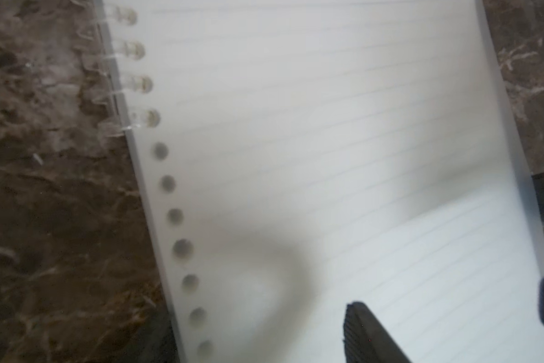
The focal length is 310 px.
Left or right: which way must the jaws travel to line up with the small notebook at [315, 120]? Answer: right
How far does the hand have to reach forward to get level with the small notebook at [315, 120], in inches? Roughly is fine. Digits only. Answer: 2
